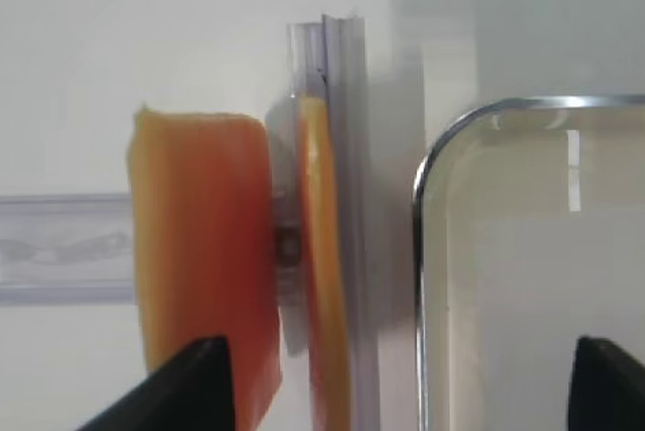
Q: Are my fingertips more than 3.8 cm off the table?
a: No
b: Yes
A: b
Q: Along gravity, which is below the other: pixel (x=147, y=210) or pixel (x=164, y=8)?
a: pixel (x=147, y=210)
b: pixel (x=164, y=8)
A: b
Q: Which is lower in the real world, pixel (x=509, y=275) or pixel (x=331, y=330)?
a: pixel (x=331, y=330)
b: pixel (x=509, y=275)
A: b
